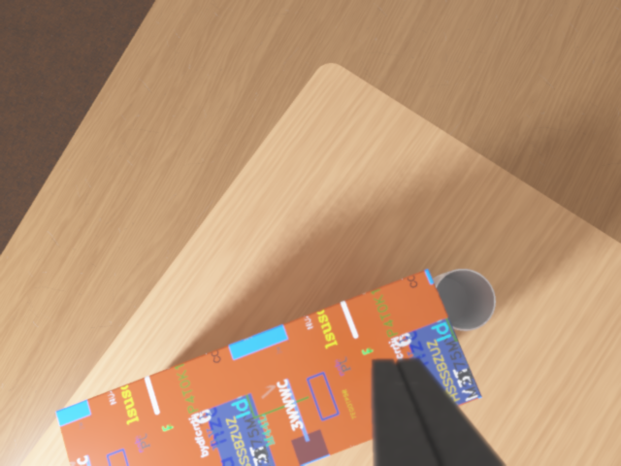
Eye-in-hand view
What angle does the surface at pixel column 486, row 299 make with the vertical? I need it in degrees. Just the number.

0

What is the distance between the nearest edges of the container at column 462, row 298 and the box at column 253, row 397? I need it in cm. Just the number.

1.2

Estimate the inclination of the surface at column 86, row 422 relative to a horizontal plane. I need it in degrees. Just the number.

0

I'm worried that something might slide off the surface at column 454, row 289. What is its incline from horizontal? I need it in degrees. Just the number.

0

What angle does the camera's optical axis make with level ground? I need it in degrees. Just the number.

81

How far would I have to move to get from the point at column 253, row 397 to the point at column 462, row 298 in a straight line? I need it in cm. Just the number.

23.4

